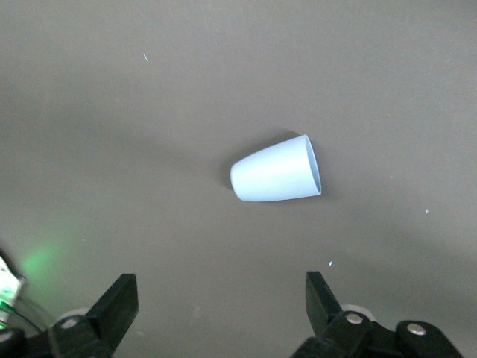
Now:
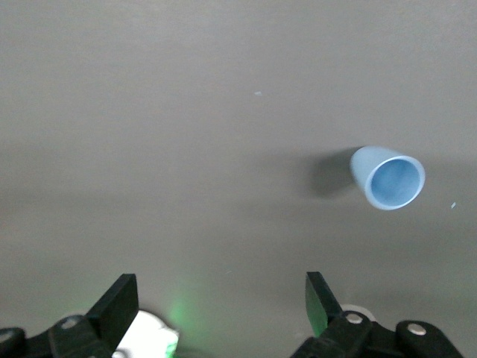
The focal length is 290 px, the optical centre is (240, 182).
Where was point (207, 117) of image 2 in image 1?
[88, 64]
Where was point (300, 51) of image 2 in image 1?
[199, 25]
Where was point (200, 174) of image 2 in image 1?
[71, 124]
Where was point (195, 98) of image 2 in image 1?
[79, 37]
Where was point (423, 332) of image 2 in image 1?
on the gripper
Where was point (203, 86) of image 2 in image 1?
[89, 28]
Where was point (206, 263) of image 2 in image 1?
[62, 221]
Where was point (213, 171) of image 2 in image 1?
[84, 126]
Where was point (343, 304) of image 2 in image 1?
[191, 320]
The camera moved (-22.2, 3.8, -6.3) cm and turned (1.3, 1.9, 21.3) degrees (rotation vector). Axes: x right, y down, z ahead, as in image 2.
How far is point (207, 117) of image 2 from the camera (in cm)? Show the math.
Same point in image 1: (88, 64)
Lens distortion: small
Corrected for the turn = (88, 64) rotated by (-1.3, -1.9, -21.3) degrees = (45, 135)
Parallax in x = 45 - 207 = -162 px
Pixels from centre = 45 - 240 = -195 px
Depth = (focal length * move right - pixels from centre * move ahead) / parallax = (290 * (-22.2) - (-195) * (-6.3)) / (-162) = (-6438 - 1228.5) / (-162) = -7666.5 / (-162) = 47.3 cm
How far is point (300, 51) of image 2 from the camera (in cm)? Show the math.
Same point in image 1: (199, 25)
Lens distortion: small
Corrected for the turn = (199, 25) rotated by (-1.3, -1.9, -21.3) degrees = (137, 59)
Parallax in x = 137 - 300 = -163 px
Pixels from centre = 137 - 240 = -103 px
Depth = (focal length * move right - pixels from centre * move ahead) / parallax = (290 * (-22.2) - (-103) * (-6.3)) / (-163) = (-6438 - 648.9) / (-163) = -7086.9 / (-163) = 43.5 cm
